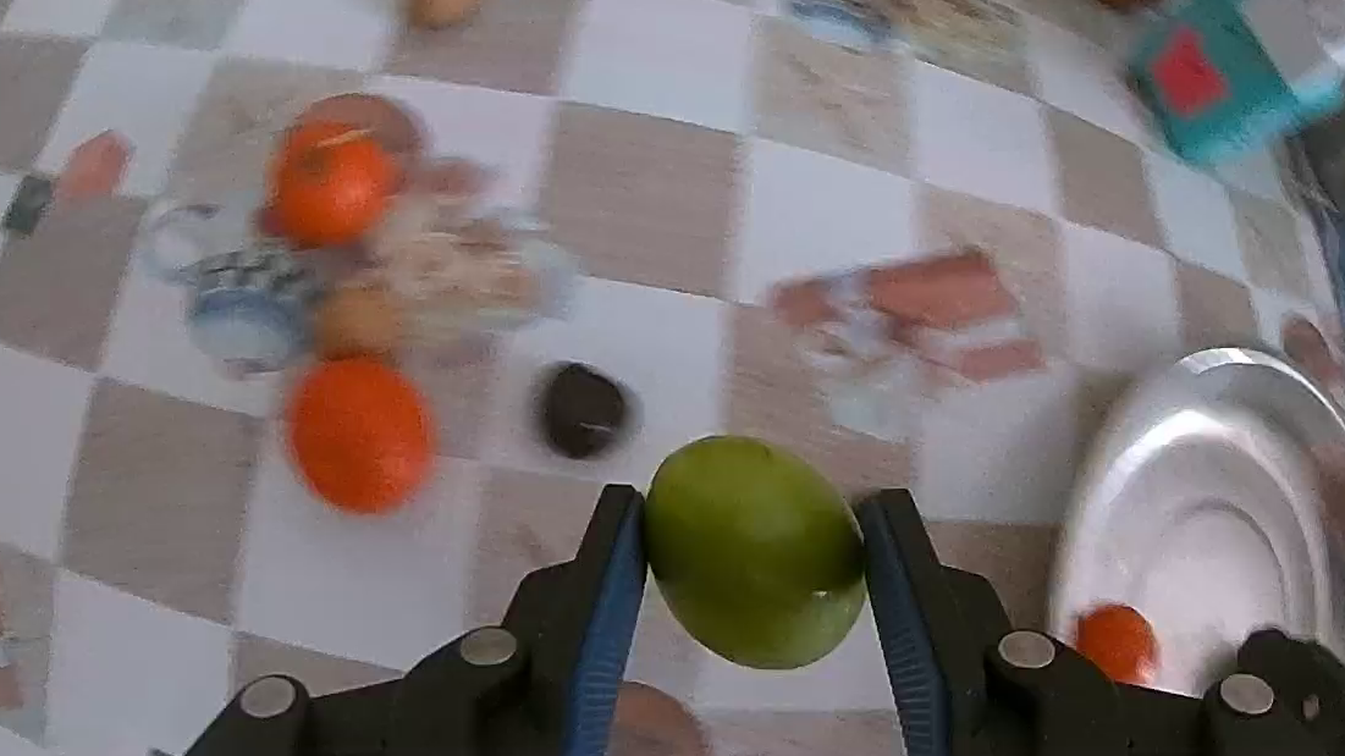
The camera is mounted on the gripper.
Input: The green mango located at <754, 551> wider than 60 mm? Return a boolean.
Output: False
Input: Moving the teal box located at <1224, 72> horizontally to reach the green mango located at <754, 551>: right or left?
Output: Left
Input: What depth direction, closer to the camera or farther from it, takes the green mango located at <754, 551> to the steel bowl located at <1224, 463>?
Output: Farther
